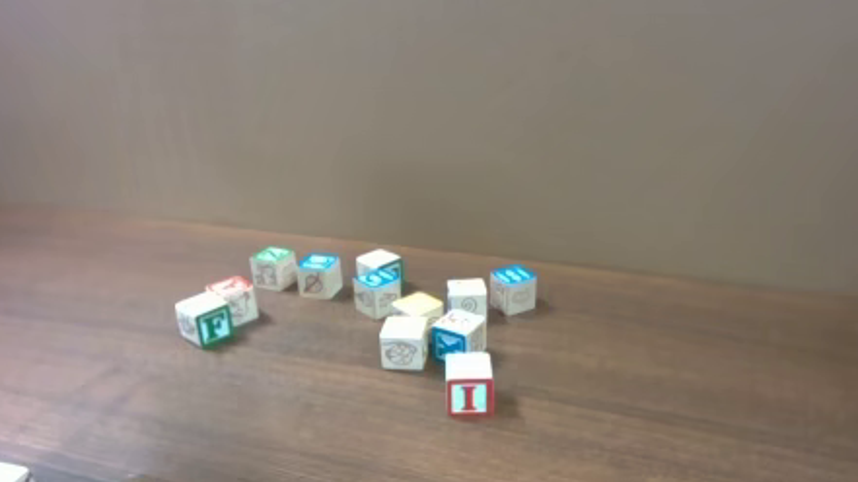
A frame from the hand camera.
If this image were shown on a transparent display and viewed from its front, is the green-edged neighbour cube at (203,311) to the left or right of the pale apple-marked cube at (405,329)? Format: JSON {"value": "left"}
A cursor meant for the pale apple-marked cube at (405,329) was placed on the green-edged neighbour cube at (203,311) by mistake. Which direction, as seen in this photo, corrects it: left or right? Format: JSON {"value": "right"}
